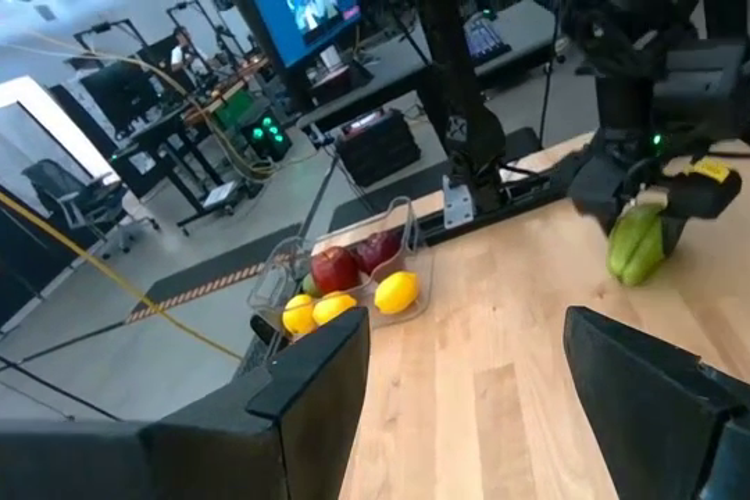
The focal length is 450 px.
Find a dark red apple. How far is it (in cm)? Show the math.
Location: (377, 250)
Endpoints: (358, 264), (401, 236)
Span in the image = √((401 - 358)² + (264 - 236)²) = 51 px
True span ≈ 7.8 cm
Distance from the camera = focal length · true span / span in the image = 450 · 7.8 / 51 = 68.8 cm
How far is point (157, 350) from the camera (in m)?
2.82
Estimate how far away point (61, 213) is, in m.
4.80
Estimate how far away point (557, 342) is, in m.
0.50
